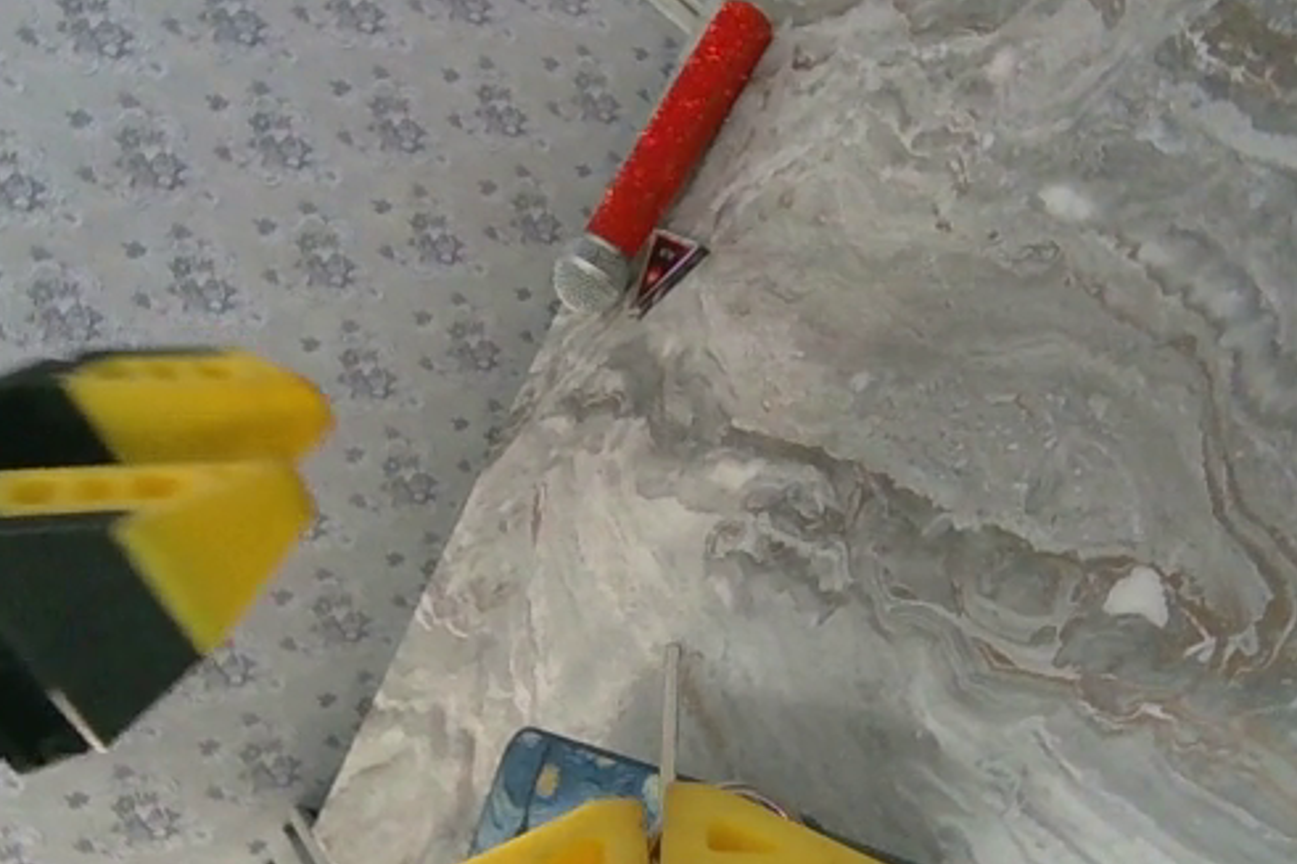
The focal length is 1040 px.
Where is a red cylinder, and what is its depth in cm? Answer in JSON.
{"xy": [693, 112], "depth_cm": 67.2}
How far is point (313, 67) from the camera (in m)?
0.721
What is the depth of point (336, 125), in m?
0.733
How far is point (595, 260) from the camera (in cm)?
67.5
